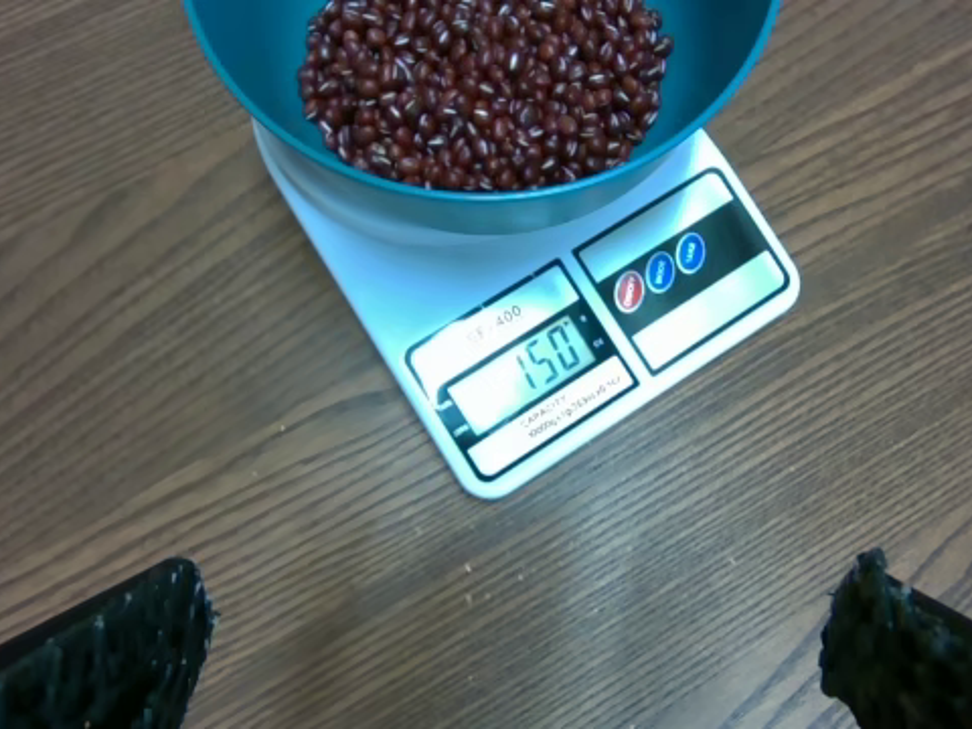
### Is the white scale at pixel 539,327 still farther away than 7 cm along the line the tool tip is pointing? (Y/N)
Y.

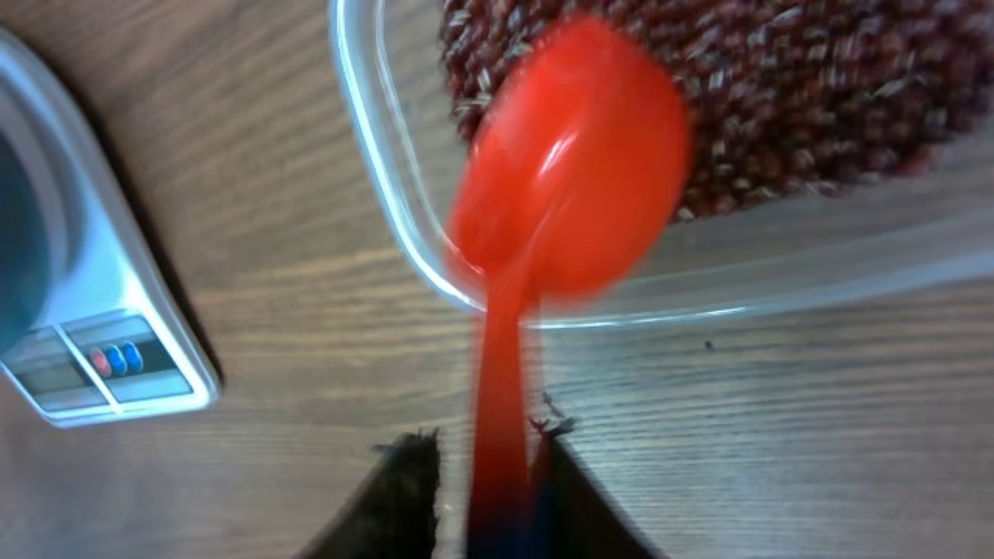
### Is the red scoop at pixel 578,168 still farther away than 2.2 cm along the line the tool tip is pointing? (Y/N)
Y.

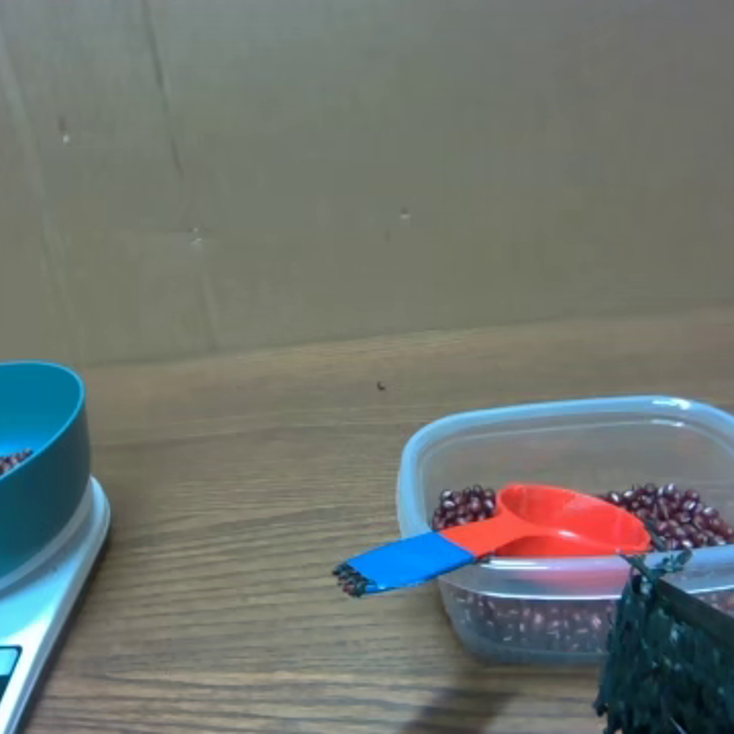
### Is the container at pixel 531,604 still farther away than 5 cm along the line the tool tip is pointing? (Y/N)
Y.

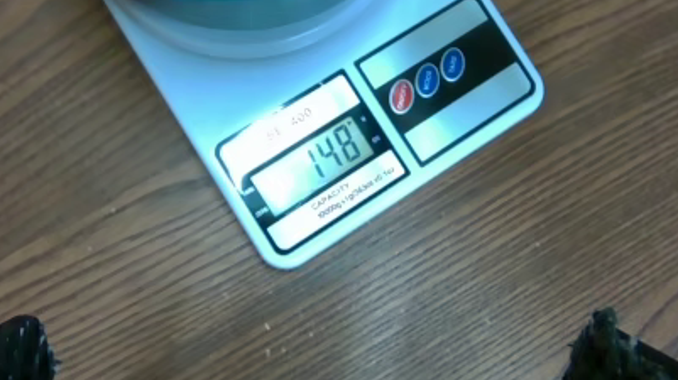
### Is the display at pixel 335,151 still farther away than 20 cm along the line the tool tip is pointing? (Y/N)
N.

